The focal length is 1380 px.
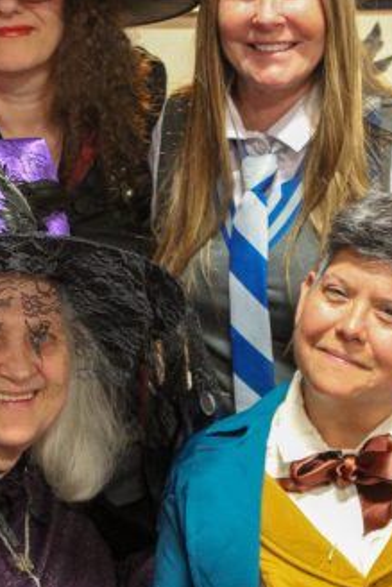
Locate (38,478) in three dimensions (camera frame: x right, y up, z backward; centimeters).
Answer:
(-22, -26, -194)

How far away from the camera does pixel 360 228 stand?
1.74m

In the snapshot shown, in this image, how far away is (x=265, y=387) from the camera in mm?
2176

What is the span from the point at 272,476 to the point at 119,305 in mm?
321

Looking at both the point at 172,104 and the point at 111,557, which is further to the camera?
the point at 172,104

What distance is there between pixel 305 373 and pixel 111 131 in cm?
73

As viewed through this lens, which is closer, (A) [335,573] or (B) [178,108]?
(A) [335,573]

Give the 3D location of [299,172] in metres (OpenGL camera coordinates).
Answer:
(0.17, 0.19, -2.21)

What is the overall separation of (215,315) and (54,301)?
16.4 inches

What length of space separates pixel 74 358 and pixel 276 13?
0.63m

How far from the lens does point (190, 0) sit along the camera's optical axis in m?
2.37

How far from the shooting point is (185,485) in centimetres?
181

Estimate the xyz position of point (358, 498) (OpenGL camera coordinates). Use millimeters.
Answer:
(205, -258, -1744)

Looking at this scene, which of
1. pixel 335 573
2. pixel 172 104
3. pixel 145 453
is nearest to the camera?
pixel 335 573

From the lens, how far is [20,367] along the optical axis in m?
1.82

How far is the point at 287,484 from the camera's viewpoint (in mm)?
1763

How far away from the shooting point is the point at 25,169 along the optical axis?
1.83m

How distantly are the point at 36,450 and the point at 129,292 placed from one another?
0.91ft

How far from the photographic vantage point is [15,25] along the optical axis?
2.21m

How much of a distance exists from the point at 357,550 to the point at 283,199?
26.4 inches

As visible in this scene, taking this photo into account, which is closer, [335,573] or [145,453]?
[335,573]

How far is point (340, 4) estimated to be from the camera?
2.16 meters

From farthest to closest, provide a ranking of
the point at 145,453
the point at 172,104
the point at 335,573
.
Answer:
the point at 172,104 > the point at 145,453 > the point at 335,573
